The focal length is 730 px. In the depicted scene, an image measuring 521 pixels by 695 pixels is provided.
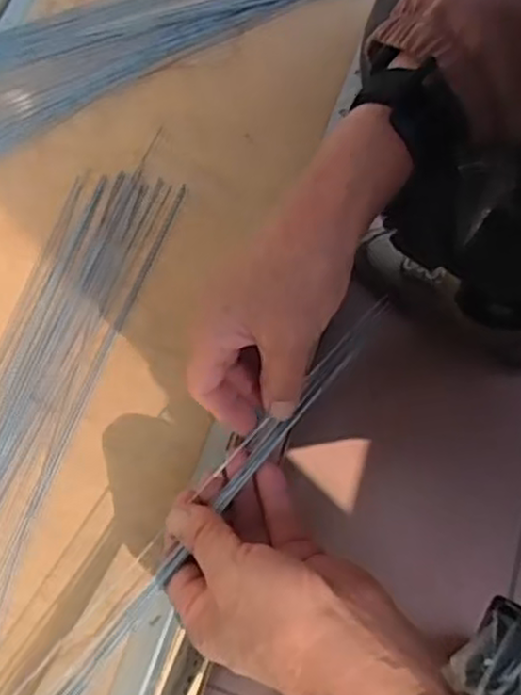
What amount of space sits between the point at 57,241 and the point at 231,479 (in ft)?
0.741

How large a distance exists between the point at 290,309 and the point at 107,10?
0.375 meters

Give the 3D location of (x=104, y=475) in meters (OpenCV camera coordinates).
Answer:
(-0.096, 0.078, 0.461)

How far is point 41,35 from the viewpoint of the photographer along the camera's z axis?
58.2 cm

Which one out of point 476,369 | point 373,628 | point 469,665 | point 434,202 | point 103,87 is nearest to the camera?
point 469,665

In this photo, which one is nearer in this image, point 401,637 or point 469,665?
point 469,665

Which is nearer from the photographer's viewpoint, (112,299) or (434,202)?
(434,202)

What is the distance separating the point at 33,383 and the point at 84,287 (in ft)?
0.241

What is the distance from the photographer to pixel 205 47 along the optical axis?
0.571 meters

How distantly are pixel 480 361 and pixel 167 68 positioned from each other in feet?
1.571

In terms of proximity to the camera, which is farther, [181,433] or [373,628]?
[181,433]

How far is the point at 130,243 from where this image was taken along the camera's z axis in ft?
1.696

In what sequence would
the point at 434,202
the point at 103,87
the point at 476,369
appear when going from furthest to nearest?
the point at 476,369 > the point at 103,87 > the point at 434,202

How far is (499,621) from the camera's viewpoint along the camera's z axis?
0.301m

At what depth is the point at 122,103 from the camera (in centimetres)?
55.8

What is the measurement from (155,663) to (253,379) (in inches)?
6.57

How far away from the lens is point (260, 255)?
353mm

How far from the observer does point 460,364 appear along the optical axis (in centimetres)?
83.4

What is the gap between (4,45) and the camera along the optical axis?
0.582m

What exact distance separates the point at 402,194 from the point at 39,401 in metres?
0.269

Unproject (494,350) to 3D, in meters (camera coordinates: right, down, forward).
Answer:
(0.262, 0.003, 0.821)

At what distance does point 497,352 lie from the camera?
0.822 metres

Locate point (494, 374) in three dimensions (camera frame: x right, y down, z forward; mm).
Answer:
(265, 30, 832)
